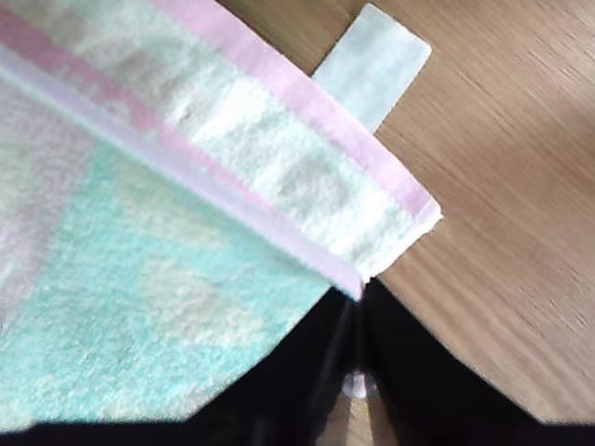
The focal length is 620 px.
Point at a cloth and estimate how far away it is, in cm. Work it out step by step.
Position in the image: (376, 58)
Endpoints: (342, 105), (401, 26)
Apparent size = sqrt((401 - 342)**2 + (105 - 26)**2) = 99 px
Actual size ~ 3.6 cm
Distance from the camera = focal length * actual size / apparent size = 620 * 3.6 / 99 = 22.5 cm
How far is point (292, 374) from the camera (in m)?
0.089
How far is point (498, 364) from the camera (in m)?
0.211
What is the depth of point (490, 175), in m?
0.219
